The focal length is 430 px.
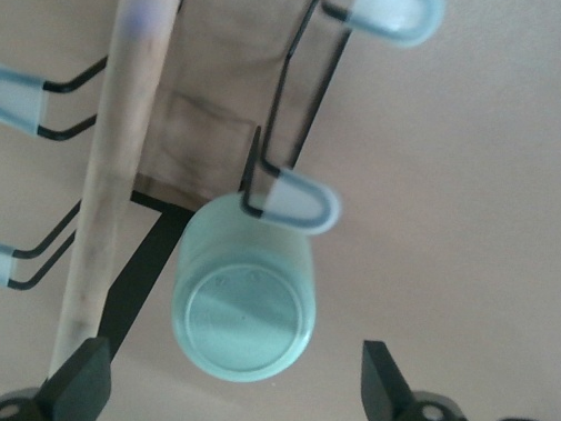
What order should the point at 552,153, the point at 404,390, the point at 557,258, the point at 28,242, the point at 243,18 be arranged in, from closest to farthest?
the point at 404,390 < the point at 243,18 < the point at 552,153 < the point at 557,258 < the point at 28,242

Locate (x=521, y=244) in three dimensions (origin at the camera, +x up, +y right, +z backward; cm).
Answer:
(-2.5, 17.3, -31.3)

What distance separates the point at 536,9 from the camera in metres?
0.243

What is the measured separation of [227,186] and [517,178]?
0.198 meters

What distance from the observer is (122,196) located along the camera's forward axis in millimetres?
124

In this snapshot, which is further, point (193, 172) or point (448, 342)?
point (448, 342)

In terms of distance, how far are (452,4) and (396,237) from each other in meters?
0.157

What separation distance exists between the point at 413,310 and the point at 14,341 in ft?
1.203

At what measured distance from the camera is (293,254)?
0.569 feet

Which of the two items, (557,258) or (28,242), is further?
(28,242)

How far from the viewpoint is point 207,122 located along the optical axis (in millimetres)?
289

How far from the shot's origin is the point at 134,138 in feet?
0.375

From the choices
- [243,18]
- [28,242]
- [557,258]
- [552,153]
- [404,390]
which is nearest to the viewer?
[404,390]

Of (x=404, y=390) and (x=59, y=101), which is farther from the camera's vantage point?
(x=59, y=101)

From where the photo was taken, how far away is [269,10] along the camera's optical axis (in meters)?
0.253

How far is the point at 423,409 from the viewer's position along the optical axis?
109mm

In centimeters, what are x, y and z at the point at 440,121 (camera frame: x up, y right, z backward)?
(5.7, 10.3, -27.7)

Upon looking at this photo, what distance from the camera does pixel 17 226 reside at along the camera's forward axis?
342 mm

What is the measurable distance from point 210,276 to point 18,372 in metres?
0.373

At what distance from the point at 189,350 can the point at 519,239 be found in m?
0.250

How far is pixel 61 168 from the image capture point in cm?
31.4

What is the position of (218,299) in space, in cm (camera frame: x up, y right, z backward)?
(-3.5, -2.5, -17.0)

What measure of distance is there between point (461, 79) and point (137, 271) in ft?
0.744
